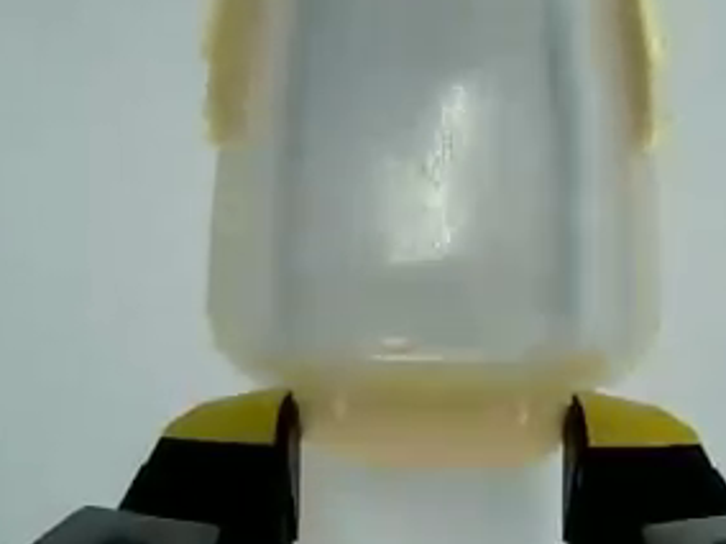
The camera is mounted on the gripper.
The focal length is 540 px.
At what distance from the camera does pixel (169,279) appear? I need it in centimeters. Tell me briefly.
It's roughly 20.4 cm from the lens.
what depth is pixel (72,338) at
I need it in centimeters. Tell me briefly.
I'd say 20.5 cm.
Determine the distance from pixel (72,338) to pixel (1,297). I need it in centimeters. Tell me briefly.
I get 4.5 cm.
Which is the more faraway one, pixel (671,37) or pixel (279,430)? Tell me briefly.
Pixel (671,37), I'd say.
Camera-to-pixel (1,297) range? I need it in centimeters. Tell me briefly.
Roughly 20.8 cm.
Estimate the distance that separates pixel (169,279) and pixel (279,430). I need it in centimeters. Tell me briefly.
I get 12.2 cm.
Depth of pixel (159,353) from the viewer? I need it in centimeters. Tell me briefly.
20.3 cm from the camera.
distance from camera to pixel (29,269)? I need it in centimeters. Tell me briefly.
I'd say 20.8 cm.
